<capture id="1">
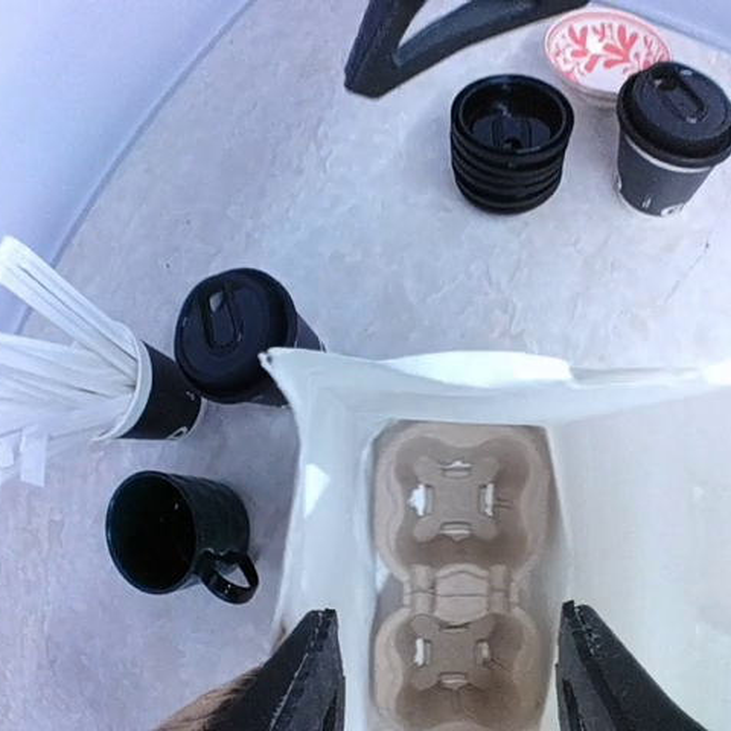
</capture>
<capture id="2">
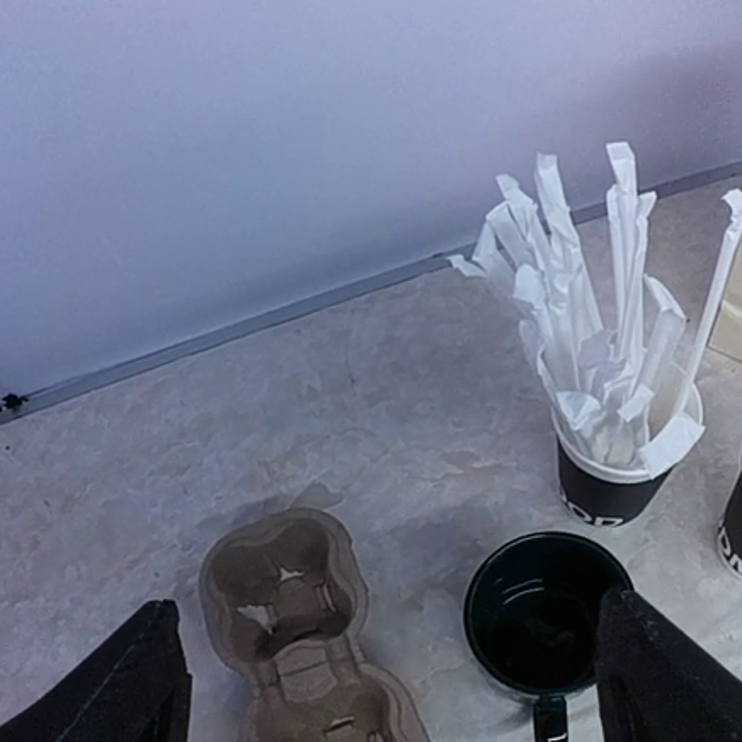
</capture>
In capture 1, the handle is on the left.
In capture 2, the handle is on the right.
